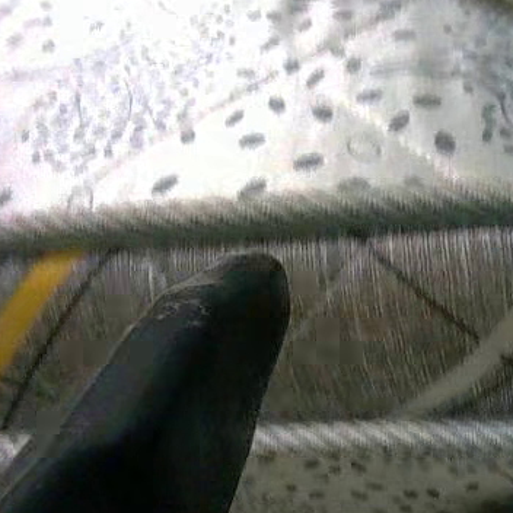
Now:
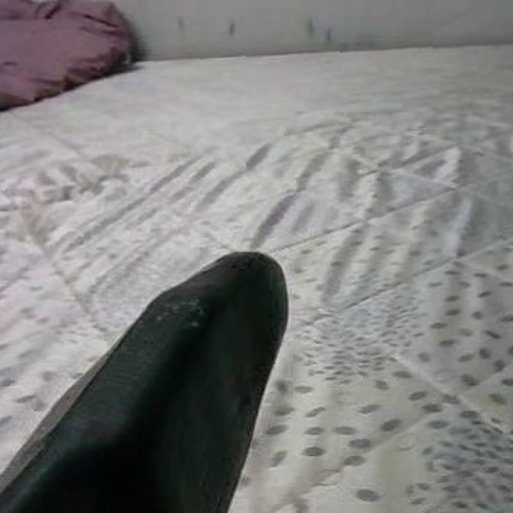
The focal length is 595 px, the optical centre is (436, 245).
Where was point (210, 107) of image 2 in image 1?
out of view
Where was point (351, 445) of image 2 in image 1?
[379, 10]
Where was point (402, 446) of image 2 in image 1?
[434, 5]
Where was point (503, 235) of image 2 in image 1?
out of view
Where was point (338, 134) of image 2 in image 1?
out of view
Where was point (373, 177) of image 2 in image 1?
out of view
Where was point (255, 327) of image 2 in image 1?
on the gripper
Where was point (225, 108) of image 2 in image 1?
out of view
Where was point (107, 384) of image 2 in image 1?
on the gripper
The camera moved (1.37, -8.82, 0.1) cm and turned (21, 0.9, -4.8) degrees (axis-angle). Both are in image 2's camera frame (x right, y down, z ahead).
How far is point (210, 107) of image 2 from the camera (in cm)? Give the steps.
Same point in image 1: out of view, so can't triangulate
Depth: about 87.7 cm
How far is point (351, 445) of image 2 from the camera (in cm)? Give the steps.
Same point in image 1: (379, 10)
Lens distortion: small
With the camera's turn undone = (379, 10) rotated by (-21, -0.9, 4.8) degrees = (384, 235)
Shift in y = 235 - 445 = -210 px
Pixels from centre = 235 - 245 = -10 px
Depth = (focal length * move down - pixels from centre * move ahead) / shift = (595 * (-8.82) - (-10) * 0.1) / (-210) = (-5247.9 - (-1)) / (-210) = -5246.9 / (-210) = 25.0 cm
